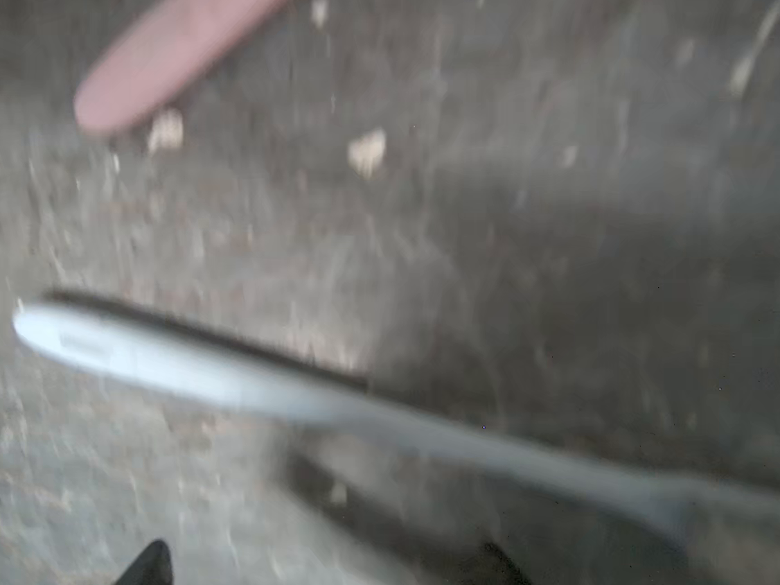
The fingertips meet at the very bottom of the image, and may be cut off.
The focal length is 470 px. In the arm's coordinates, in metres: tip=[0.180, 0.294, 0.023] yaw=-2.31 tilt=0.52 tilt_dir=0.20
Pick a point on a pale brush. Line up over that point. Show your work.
Pale brush: pixel (192, 377)
Where the gripper would land: (356, 524)
Offset right in the picture ≈ -0.044 m
Offset up in the picture ≈ 0.028 m
Picture right, in the arm's axes = (cos(yaw), sin(yaw)) = (cos(-2.31), sin(-2.31)) = (-0.674, -0.739)
Picture up, in the arm's axes = (-sin(yaw), cos(yaw)) = (0.739, -0.674)
Move = offset right × picture right + offset up × picture up = -0.044 × (-0.674, -0.739) + 0.028 × (0.739, -0.674) = (0.050, 0.014) m
Goal = tip + move = (0.180, 0.294) + (0.050, 0.014) = (0.230, 0.308) m
Length of the move = √(0.050² + 0.014²) = 0.052 m
Already lined up (within 0.02 m)? 0.052 ≥ 0.02, so no
